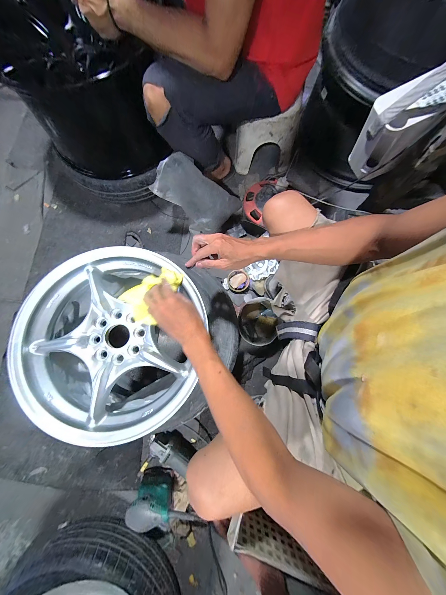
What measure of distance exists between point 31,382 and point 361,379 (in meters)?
0.59

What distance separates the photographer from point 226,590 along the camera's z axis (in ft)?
2.04

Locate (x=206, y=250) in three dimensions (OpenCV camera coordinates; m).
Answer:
(-0.035, -0.100, 0.426)

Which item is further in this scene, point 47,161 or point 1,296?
point 47,161

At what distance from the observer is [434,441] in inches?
6.01

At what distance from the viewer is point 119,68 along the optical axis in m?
0.50

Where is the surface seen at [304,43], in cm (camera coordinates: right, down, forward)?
(21.0, -66.0, 52.1)

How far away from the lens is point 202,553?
651 millimetres

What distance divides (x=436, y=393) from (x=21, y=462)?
1.14 meters

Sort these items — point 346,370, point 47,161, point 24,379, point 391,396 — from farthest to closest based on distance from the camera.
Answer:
point 47,161 > point 24,379 > point 346,370 > point 391,396

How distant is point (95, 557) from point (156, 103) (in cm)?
116.8

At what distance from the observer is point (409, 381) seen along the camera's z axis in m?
0.17

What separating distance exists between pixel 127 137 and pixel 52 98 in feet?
0.68

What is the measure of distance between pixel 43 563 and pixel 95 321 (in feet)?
2.19

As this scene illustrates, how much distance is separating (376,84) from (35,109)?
0.99 metres

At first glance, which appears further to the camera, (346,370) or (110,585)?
(110,585)

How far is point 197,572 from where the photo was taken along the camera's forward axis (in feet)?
2.11

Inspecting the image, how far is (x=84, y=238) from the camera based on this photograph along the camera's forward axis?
780mm

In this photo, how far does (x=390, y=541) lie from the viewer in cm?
15.5

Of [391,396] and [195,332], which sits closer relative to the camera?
[391,396]

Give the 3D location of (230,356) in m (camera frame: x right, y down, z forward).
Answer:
(0.022, 0.171, 0.581)

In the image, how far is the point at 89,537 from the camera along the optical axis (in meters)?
0.57

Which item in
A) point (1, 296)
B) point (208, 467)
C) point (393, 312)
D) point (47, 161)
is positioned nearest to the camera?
point (393, 312)
